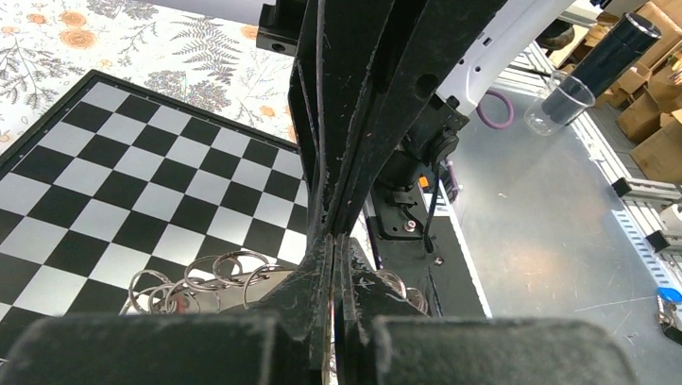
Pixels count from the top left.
The distance from the camera to the surface at (x=41, y=257) is 32.8 cm.
The camera's distance to the surface at (x=501, y=239) is greater than its distance to the surface at (x=285, y=190) by 9.5 cm.
Going straight from the surface at (x=79, y=256) to the surface at (x=397, y=276) covers 30.6 cm.
In this image, the depth of the surface at (x=397, y=276) is roughly 45.3 cm.
The distance from the camera to the surface at (x=79, y=256) minus the distance to the surface at (x=266, y=304) comes out to 25.5 cm.
